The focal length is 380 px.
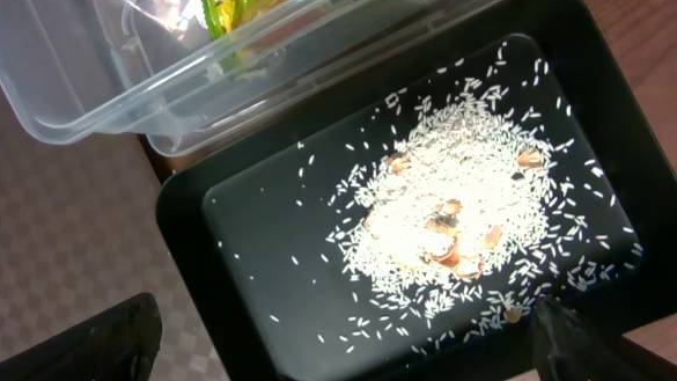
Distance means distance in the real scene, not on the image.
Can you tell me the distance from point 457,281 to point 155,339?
0.19 m

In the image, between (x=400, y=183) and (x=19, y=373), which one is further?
(x=400, y=183)

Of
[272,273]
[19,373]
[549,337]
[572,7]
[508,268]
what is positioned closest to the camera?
[19,373]

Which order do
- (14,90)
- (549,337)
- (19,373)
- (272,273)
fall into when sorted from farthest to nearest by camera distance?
(272,273) → (14,90) → (549,337) → (19,373)

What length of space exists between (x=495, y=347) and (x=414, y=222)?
9.1cm

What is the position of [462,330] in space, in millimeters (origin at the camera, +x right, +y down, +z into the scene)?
(80, 90, 241)

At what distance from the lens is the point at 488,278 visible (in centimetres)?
23.7

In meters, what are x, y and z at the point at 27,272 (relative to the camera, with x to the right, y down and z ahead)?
(-0.243, 0.064, 0.291)

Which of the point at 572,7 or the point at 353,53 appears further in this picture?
the point at 353,53

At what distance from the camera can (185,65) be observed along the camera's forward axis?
15.7 centimetres

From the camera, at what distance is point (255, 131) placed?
0.759 ft

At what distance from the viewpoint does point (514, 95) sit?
23.2 centimetres

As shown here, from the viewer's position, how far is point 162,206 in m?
0.23

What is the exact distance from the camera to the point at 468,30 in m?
0.22

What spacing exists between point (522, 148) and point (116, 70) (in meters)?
0.28

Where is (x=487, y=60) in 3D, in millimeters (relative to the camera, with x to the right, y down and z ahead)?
(94, -81, 234)

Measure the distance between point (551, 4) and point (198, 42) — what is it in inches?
8.66

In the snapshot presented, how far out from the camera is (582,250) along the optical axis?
22.9 cm

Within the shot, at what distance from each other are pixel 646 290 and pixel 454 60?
177 mm

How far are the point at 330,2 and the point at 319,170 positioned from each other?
0.356 ft

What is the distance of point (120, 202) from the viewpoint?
10.97 inches

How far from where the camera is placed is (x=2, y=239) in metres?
0.29

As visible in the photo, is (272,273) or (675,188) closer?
(675,188)
